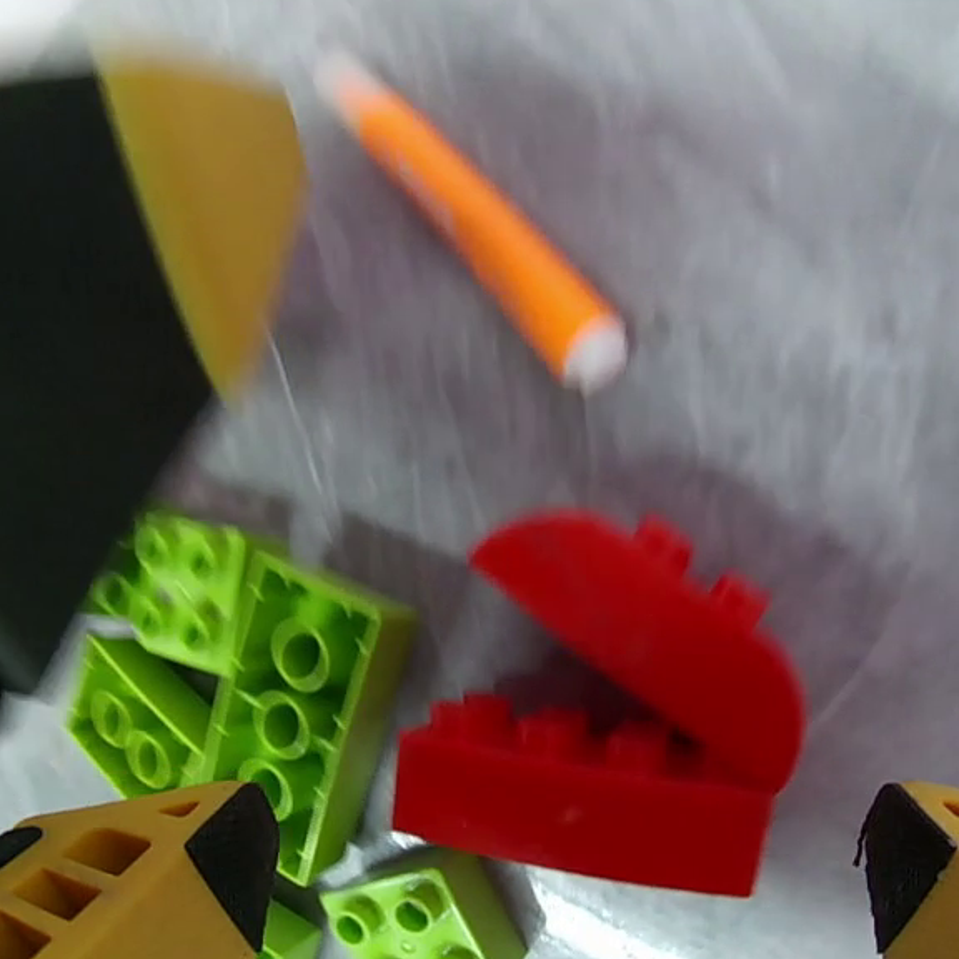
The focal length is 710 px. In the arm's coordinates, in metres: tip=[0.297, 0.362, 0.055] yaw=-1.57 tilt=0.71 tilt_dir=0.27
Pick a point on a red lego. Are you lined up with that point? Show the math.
Red lego: at (626, 806)
Where the gripper would land if it went straight down: (597, 809)
Gap right in the image ≈ 0.005 m
Gap up in the image ≈ 0.001 m
Image right, in the arm's axes = (cos(yaw), sin(yaw)) = (cos(-1.57), sin(-1.57)) = (0.001, -1.000)
Image up, in the arm's axes = (-sin(yaw), cos(yaw)) = (1.000, 0.001)
Move = gap right * image right + gap up * image up = 0.005 * (0.001, -1.000) + 0.001 * (1.000, 0.001) = (0.001, -0.005) m
New position = tip + move = (0.297, 0.362) + (0.001, -0.005) = (0.298, 0.357) m
Length of the move = sqrt(0.001^2 + (-0.005)^2) = 0.005 m
Lined up (within 0.02 m)? 0.005 < 0.02, so yes
